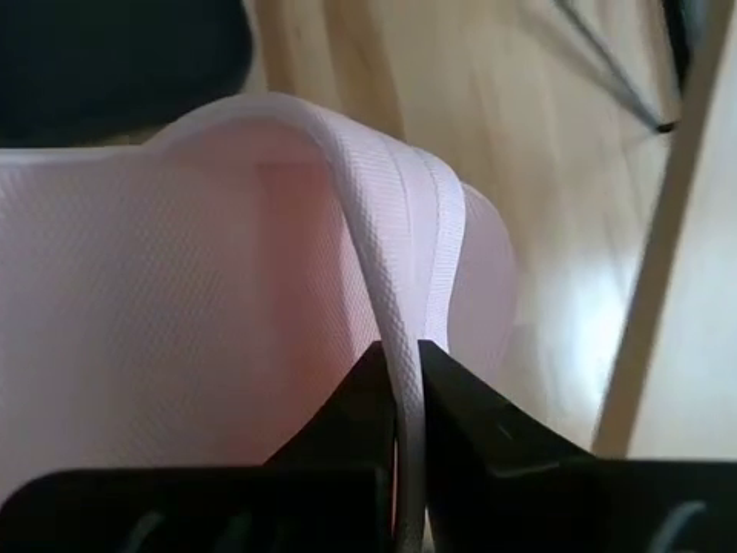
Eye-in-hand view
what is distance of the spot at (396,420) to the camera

around 7.5 cm

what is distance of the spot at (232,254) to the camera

around 12.9 cm

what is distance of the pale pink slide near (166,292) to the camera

around 12.3 cm

